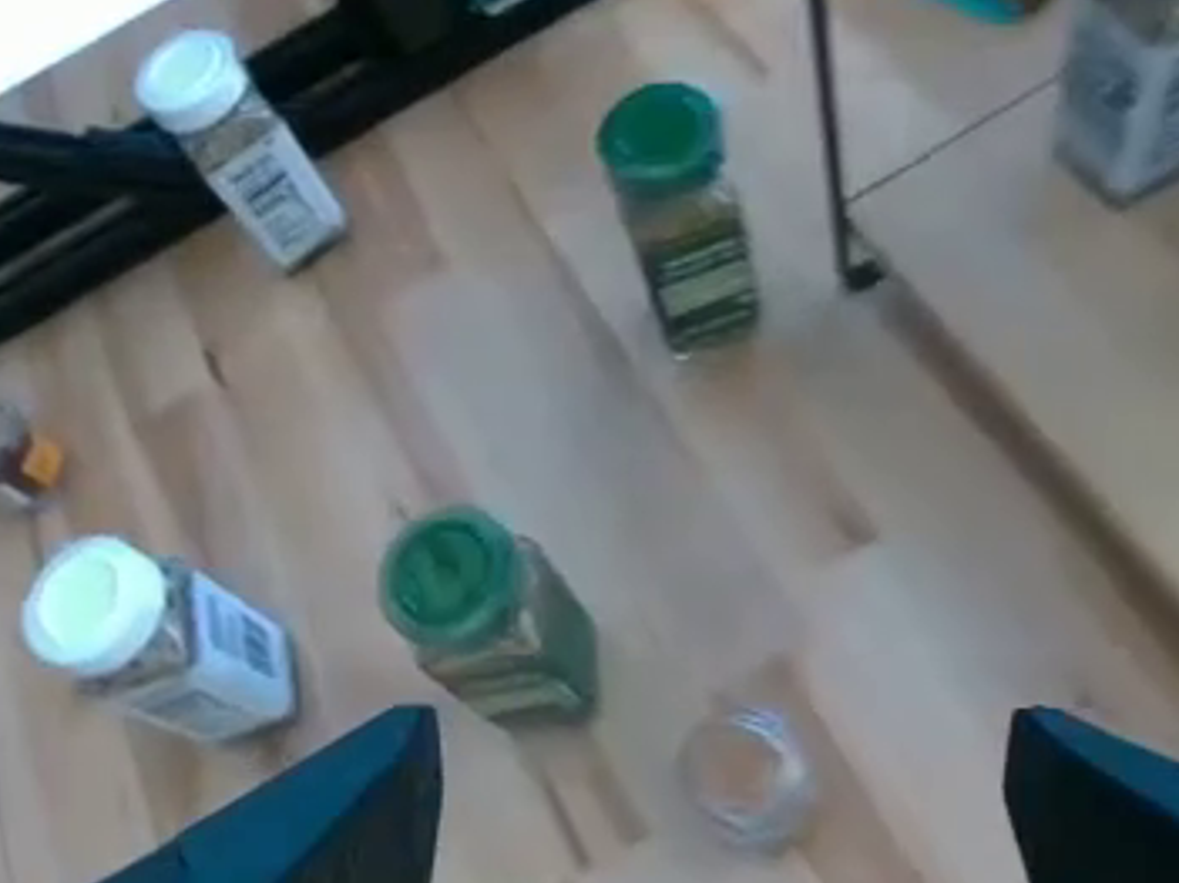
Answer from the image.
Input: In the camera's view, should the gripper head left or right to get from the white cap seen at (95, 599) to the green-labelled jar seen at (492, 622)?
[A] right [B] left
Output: [A] right
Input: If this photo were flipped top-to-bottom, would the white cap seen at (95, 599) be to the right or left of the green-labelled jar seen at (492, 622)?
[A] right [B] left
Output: [B] left
